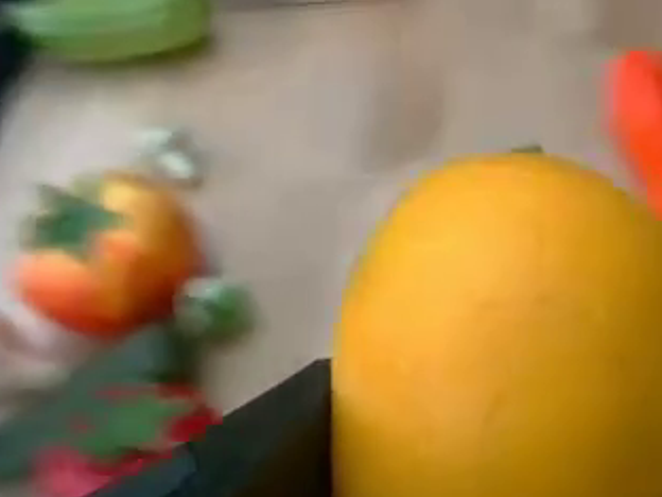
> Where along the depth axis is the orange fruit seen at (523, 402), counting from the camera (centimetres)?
7.6 centimetres
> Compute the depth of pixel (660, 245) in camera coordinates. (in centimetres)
8.5 centimetres
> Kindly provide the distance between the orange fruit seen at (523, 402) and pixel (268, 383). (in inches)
10.5 inches
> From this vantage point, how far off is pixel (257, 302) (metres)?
0.363 metres
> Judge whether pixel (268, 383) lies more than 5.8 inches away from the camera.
yes
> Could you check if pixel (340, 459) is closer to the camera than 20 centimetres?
yes
